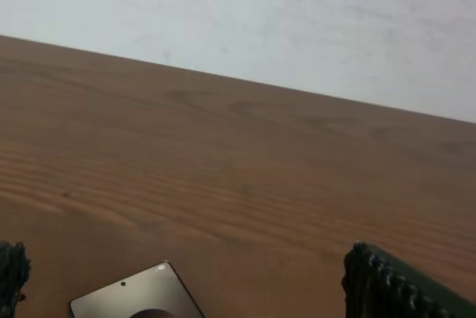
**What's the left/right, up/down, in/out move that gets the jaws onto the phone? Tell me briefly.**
Go 1.1 inches to the left, 5.5 inches down and 3.9 inches forward.

